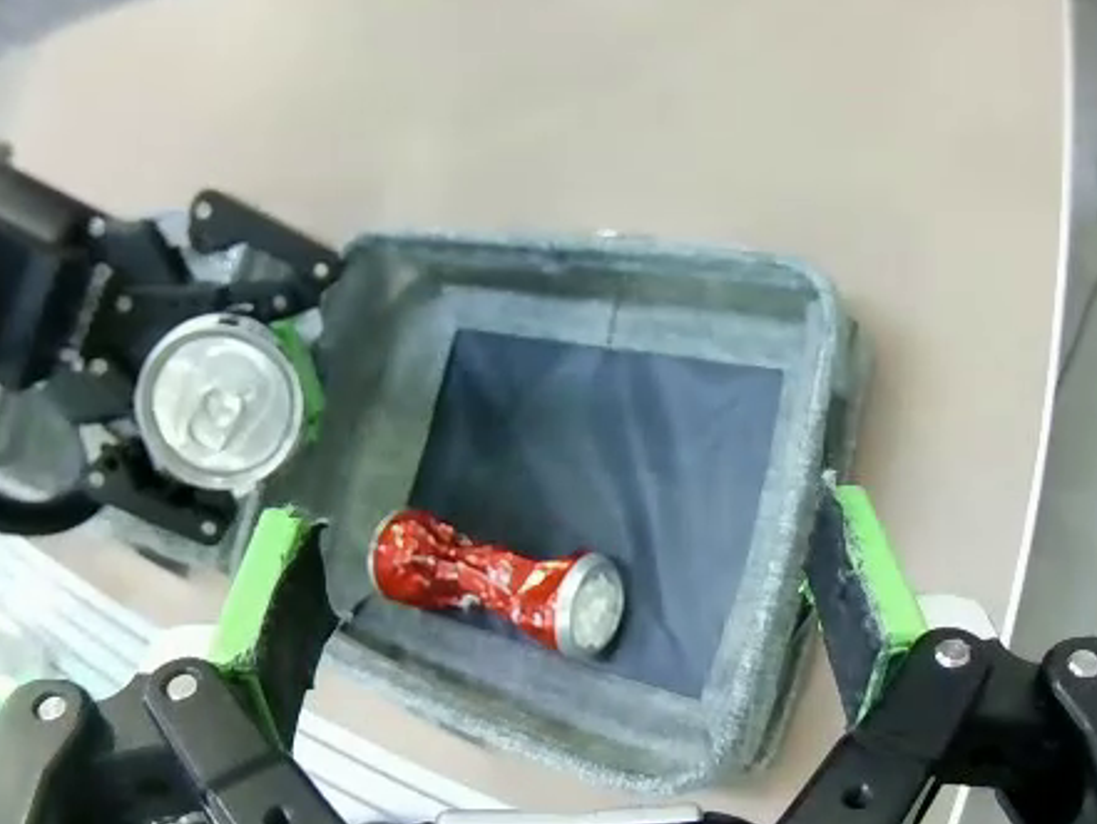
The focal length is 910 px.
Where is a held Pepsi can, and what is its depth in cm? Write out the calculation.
Pixel: (220, 399)
Endpoints: (157, 342), (281, 465)
Span in the image = sqrt((281 - 157)^2 + (465 - 342)^2) = 175 px
Actual span ≈ 5.9 cm
Distance from the camera = focal length * actual span / span in the image = 910 * 5.9 / 175 = 30.7 cm
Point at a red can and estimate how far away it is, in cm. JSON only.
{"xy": [486, 581], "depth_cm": 42.0}
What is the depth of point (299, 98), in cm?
71.3
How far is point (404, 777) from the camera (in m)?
0.594
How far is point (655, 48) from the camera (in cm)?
53.7
